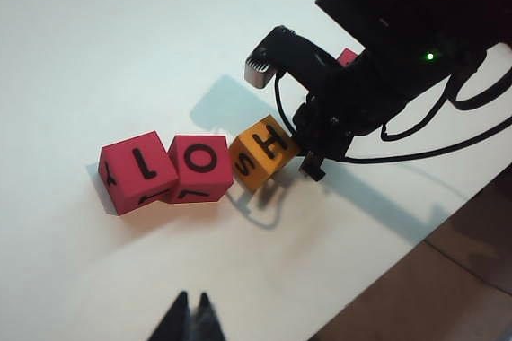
tcp to the pink block located at column 137, row 173 along the approach axis, how far
a) 21.9 cm
b) 32.7 cm
Answer:
a
tcp to the yellow block located at column 263, row 148 along the approach axis, how far
a) 13.2 cm
b) 27.1 cm
c) 55.7 cm
Answer:
b
How far left/right must the TCP travel to sit in line with the yellow block located at column 263, row 148?
a) right: 3.6 cm
b) left: 3.6 cm
Answer:
a
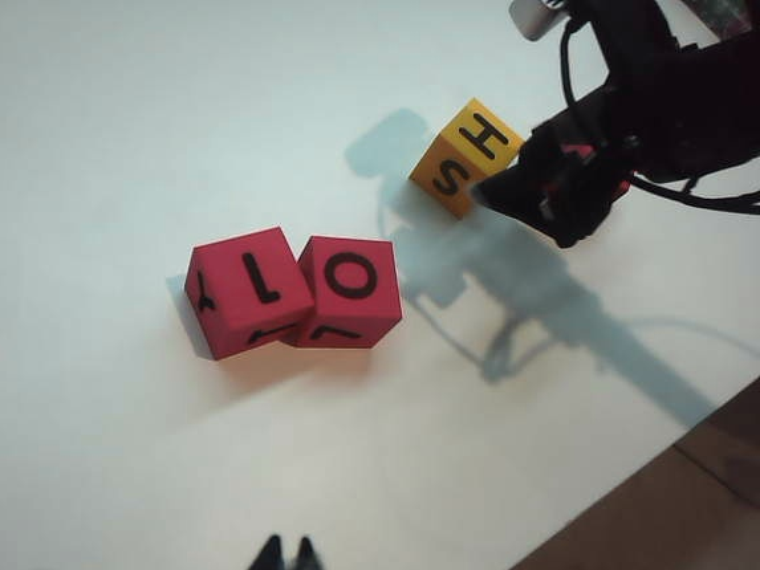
tcp to the pink block located at column 246, row 284 along the approach axis, how far
a) 22.0 cm
b) 13.9 cm
Answer:
a
How far left/right must the TCP travel to sit in line with the pink block located at column 246, row 284?
a) right: 4.6 cm
b) left: 4.6 cm
Answer:
b
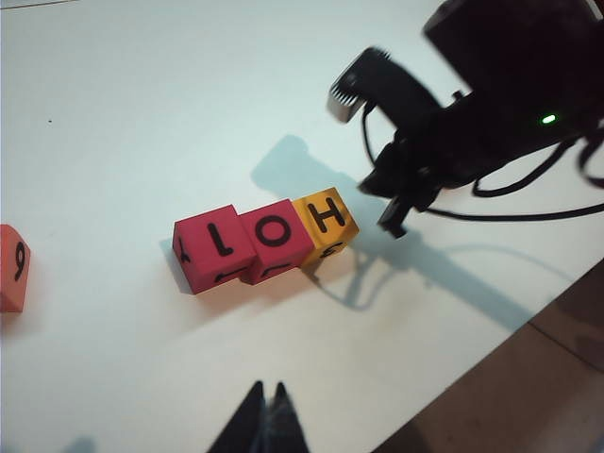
tcp to the yellow block located at column 326, row 217 along the approach axis, how far
a) 12.2 cm
b) 26.3 cm
c) 17.9 cm
Answer:
b
How far left/right must the TCP travel to sit in line with the orange block located at column 13, row 247?
a) left: 20.8 cm
b) right: 20.8 cm
Answer:
a
